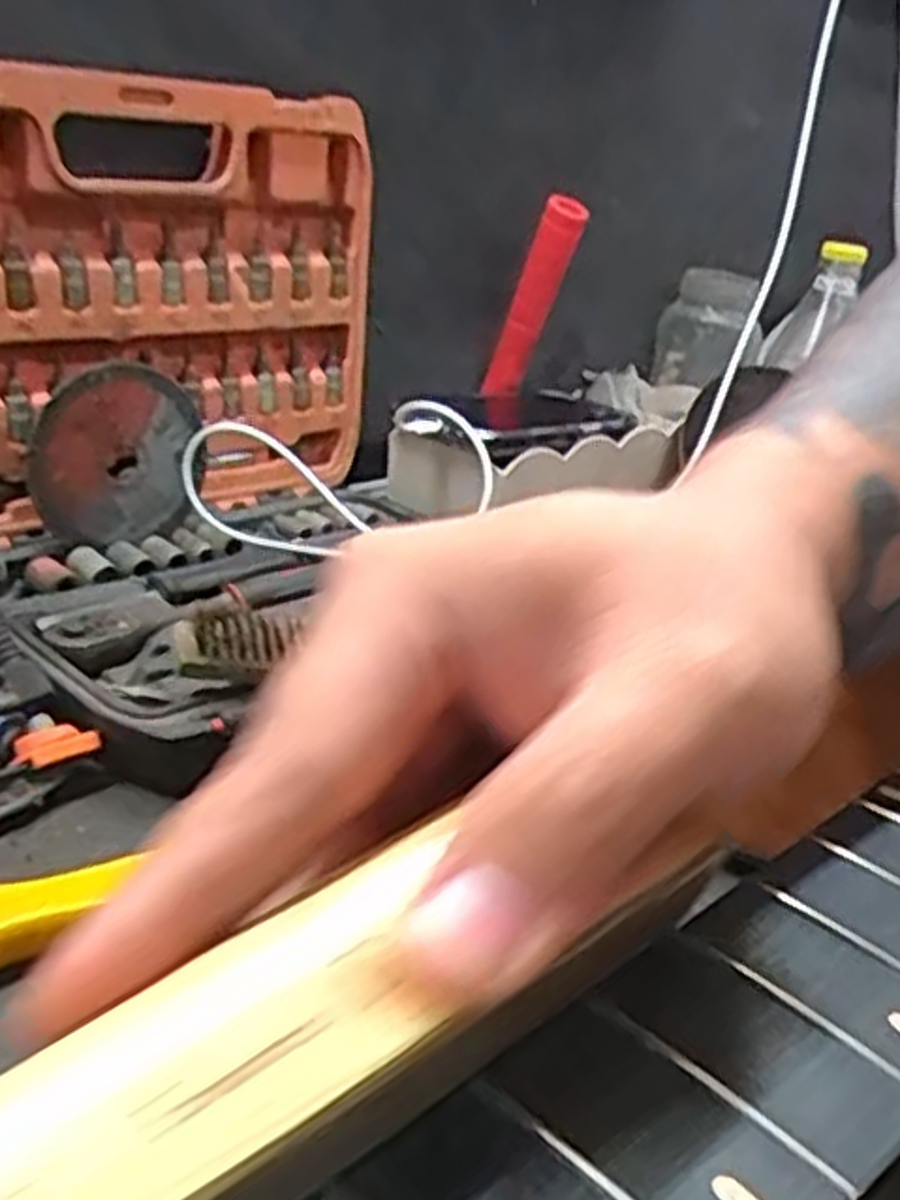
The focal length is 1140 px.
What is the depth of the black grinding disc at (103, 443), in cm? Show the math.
Edges: (105, 362), (105, 547)
True span: about 8.7 cm
Span in pixels = 547 - 362 = 185 px
Distance from the camera = focal length * true span / span in pixels = 1140 * 8.7 / 185 = 53.6 cm
